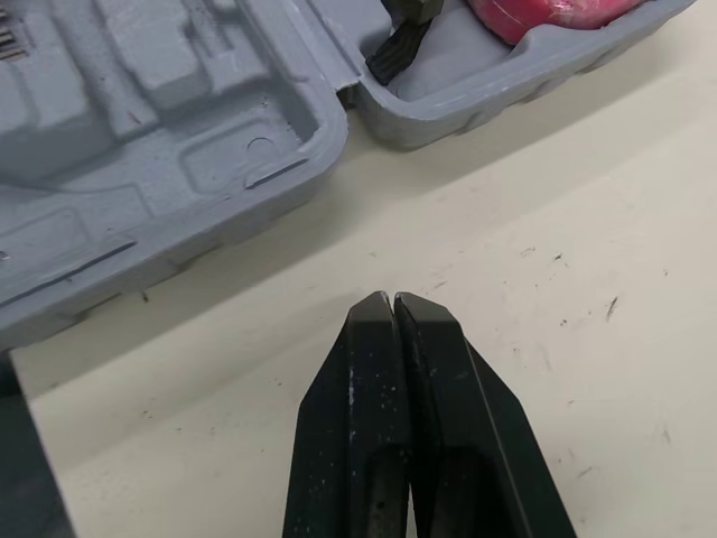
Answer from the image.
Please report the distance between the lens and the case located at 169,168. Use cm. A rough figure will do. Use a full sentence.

The case located at 169,168 is at a depth of 11 cm.

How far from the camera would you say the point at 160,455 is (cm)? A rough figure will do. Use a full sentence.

The point at 160,455 lies at roughly 10 cm from the camera.

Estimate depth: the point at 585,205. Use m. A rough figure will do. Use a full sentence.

The distance between the lens and the point at 585,205 is 0.13 m.

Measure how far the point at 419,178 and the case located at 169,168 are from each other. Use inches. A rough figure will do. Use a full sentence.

As the crow flies, the point at 419,178 to the case located at 169,168 is 3 in.

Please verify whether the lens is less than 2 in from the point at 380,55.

Nope.

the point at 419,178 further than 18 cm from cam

Nope.

